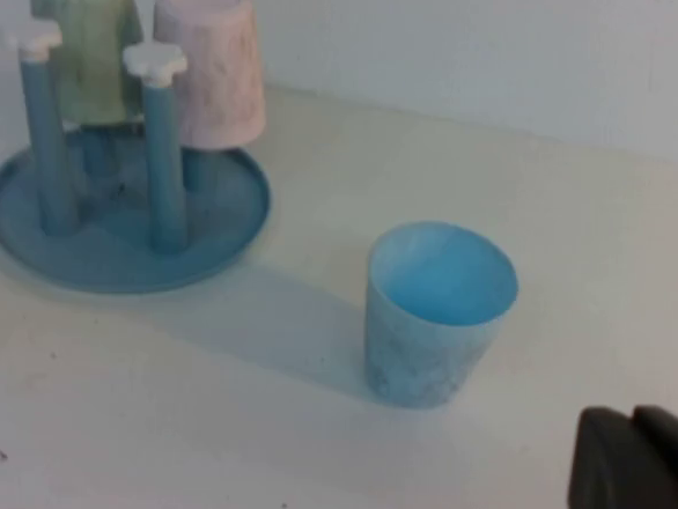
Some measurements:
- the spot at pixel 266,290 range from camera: 45cm
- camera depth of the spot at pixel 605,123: 61cm
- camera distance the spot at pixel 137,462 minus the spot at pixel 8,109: -22cm
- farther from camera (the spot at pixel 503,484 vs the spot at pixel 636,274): the spot at pixel 636,274
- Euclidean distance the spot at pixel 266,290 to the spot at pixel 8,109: 28cm
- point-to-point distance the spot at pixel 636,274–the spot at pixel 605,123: 16cm
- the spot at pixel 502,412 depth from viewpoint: 40cm
